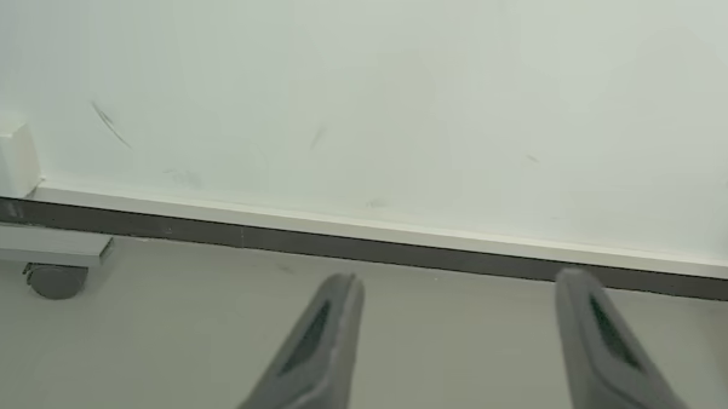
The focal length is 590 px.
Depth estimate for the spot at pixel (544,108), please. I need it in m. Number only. 0.730
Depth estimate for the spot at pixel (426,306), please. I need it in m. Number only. 0.809
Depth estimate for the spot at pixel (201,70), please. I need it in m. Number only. 0.760
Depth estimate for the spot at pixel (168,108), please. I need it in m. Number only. 0.791
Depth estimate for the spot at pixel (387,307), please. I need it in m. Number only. 0.802
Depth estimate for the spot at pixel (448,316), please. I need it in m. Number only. 0.799
